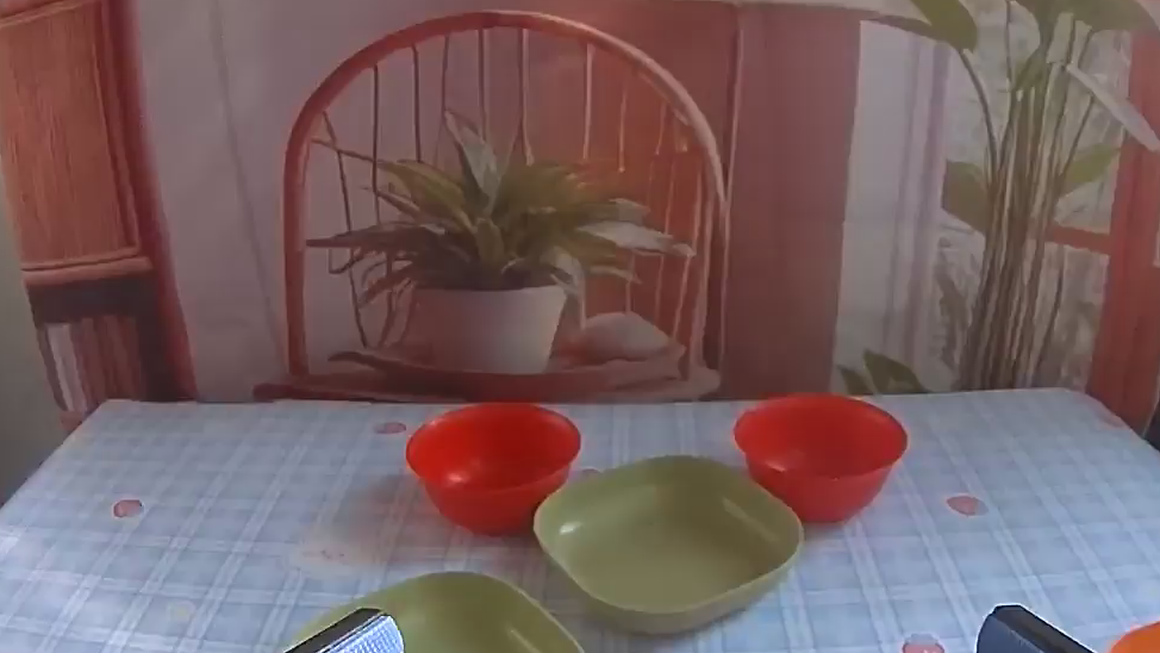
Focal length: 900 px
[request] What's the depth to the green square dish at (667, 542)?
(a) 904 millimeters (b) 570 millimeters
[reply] (b)
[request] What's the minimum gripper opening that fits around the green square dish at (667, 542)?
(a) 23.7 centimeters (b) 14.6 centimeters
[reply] (b)
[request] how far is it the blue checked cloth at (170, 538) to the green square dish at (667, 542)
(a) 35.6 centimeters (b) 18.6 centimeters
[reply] (a)
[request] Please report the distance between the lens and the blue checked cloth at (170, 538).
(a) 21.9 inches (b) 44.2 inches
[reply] (a)
